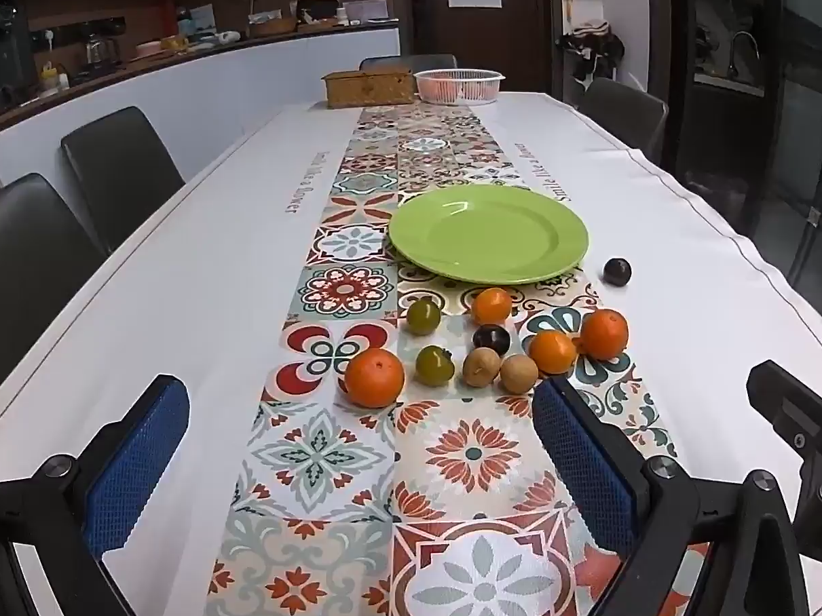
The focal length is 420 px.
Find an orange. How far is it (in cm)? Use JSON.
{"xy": [374, 373], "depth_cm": 26.6}
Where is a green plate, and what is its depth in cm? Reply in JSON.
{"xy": [495, 235], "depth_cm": 44.9}
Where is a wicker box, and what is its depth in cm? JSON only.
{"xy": [378, 85], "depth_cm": 112.1}
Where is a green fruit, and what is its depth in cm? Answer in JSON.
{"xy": [434, 367], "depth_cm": 27.7}
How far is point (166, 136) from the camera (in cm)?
139.9
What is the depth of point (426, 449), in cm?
24.3
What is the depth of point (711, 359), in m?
0.253
